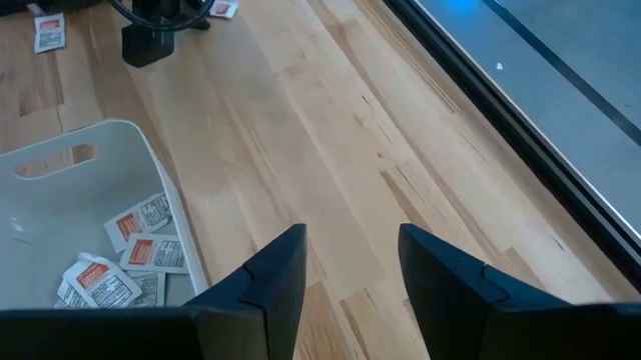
If this photo were flipped left-to-right, on which side would the packet at pixel (152, 254) appear, left or right? Answer: right
Suppose the packet at pixel (152, 254) moved straight down the image without any sideways drift. Would it end up in the right half of the frame? Answer: no
